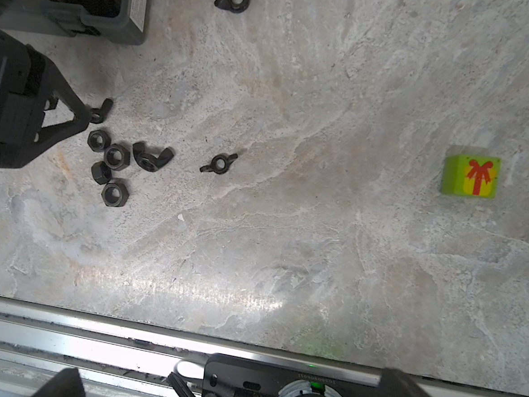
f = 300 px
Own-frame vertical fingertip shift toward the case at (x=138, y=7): up
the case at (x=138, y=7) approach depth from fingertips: 23 centimetres
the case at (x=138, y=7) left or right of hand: left
